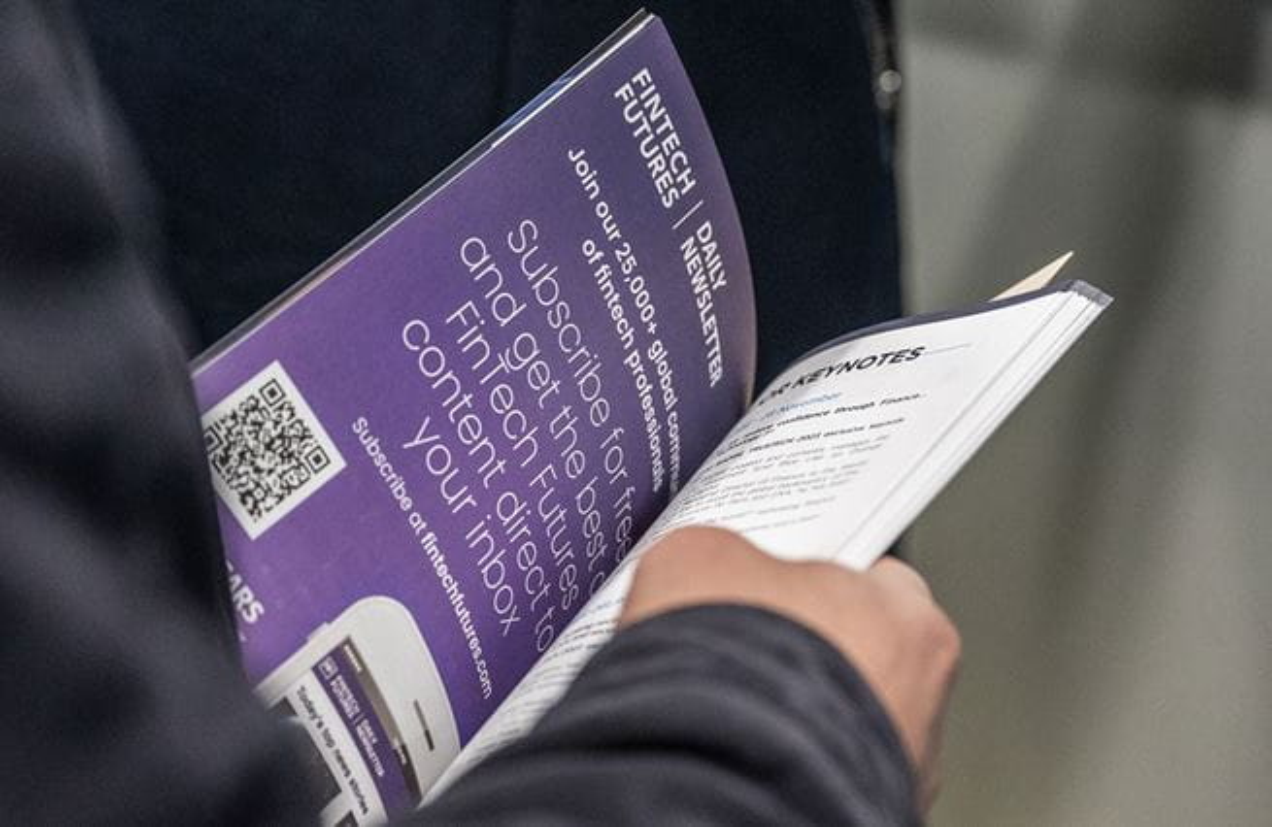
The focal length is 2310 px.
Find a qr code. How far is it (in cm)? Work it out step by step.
Position in the image: (267, 449)
Edge pixels: (263, 532), (267, 367)
Apparent size = √((267 − 263)² + (532 − 367)²) = 165 px
Actual size ≈ 4.7 cm
Depth = focal length × actual size ÷ apparent size = 2310 × 4.7 ÷ 165 = 65.8 cm
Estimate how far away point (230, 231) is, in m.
0.825
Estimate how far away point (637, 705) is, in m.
0.566
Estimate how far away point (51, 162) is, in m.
0.560
